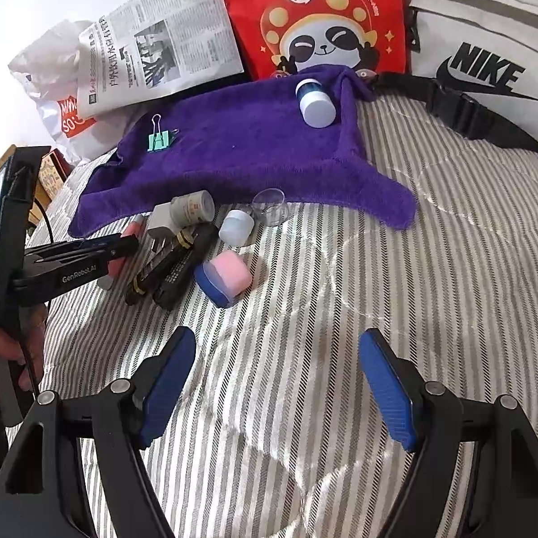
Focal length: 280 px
* **the pink eraser @ (230, 267) vs the small white cap @ (317, 108) nearer:** the pink eraser
* **camera-to-black strap @ (470, 118) distance:** 8 in
